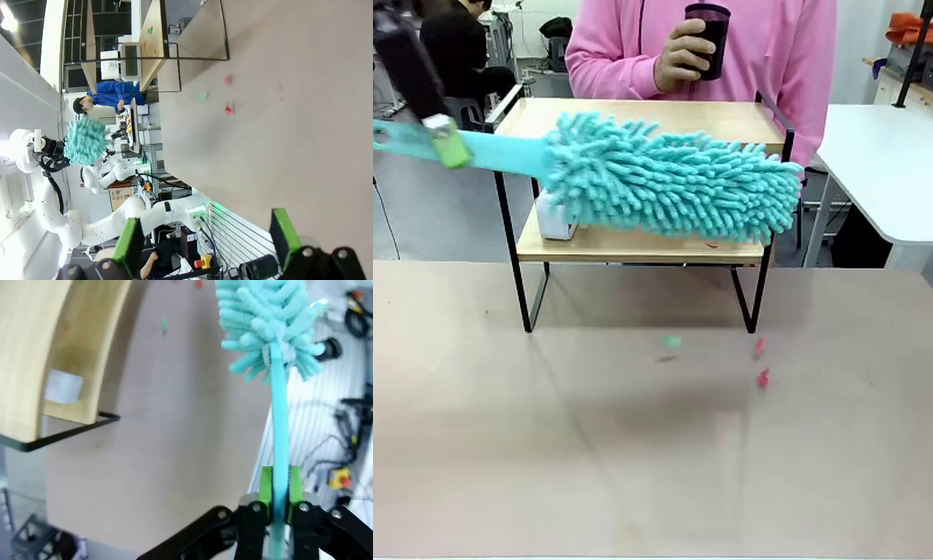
### Find the real distance, not the image one, between the surface at (100, 34) and the surface at (297, 115). Roughly is fine. Don't use digits.
five hundred eighty-two centimetres

### Tell me which of the surface at (297, 115) and the surface at (360, 229) sits nearer to the lens.
the surface at (360, 229)

### Could you estimate how far the surface at (100, 34) is from the camera? Roughly is fine. Don't use digits.
five hundred twelve centimetres

